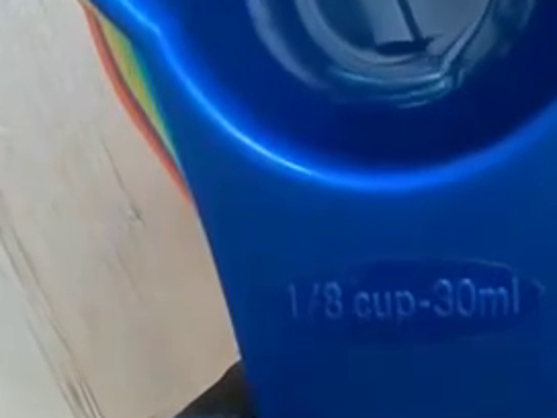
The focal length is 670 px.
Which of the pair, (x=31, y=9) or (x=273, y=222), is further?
(x=31, y=9)

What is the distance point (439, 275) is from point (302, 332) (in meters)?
0.016

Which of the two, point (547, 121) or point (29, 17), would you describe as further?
point (29, 17)

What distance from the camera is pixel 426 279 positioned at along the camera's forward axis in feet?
0.221

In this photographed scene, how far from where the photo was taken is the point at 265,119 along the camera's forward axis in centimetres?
7.2

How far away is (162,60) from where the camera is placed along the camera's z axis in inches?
2.75

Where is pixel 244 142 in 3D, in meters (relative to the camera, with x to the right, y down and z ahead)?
(-0.003, -0.007, 0.069)

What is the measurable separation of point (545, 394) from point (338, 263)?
0.027 meters

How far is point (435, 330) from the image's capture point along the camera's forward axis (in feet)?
0.226

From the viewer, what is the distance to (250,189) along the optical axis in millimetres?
69

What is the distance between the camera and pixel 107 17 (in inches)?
2.85

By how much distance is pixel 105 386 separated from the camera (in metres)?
0.157

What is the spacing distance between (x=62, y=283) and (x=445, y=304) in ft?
0.367

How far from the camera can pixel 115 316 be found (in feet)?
0.509

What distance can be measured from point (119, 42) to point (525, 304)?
0.051 meters

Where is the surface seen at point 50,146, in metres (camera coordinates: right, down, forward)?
(-0.051, -0.014, 0.154)

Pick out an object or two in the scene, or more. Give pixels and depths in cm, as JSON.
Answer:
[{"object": "blue top handle", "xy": [414, 402], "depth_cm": 7.2}]
